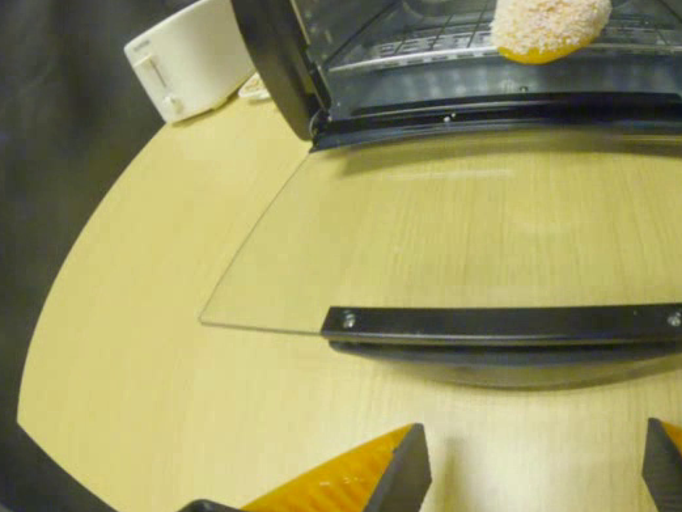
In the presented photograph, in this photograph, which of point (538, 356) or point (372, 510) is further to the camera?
point (538, 356)

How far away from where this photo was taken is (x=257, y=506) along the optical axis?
0.10m

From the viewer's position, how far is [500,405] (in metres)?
0.14

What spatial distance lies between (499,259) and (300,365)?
4.19 inches

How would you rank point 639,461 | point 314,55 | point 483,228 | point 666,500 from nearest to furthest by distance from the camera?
point 666,500, point 639,461, point 483,228, point 314,55

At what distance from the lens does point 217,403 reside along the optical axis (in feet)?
0.64

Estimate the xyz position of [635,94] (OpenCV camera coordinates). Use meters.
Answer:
(0.155, -0.112, 0.186)

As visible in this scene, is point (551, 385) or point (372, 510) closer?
point (372, 510)

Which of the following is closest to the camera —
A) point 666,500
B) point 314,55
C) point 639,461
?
point 666,500

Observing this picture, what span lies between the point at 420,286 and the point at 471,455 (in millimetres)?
88

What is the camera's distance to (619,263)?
0.15 m

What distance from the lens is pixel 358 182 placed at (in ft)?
0.88

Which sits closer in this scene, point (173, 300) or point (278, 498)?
point (278, 498)

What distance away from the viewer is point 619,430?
113 millimetres

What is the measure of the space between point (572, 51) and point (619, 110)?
0.06m

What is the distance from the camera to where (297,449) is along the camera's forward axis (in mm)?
162

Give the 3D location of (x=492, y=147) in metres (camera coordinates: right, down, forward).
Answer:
(0.090, -0.079, 0.248)

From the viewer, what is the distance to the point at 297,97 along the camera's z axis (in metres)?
0.26

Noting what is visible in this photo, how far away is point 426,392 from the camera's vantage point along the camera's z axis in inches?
6.14

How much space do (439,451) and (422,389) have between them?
0.094 ft

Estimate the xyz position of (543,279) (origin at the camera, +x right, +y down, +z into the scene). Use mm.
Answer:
(85, 11, 167)

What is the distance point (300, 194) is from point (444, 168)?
9.6 centimetres

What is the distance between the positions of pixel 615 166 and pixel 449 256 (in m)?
0.11
